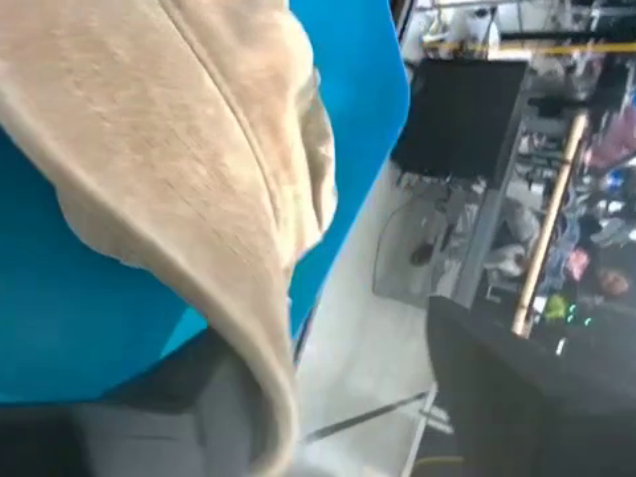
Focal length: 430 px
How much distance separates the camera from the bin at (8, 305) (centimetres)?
17 centimetres.
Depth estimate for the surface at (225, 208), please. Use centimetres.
10 centimetres.
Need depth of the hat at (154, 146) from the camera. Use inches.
4 inches.
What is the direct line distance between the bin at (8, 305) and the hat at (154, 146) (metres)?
0.13 metres.
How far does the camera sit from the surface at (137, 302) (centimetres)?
23 centimetres.
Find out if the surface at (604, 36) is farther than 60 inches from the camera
Yes.
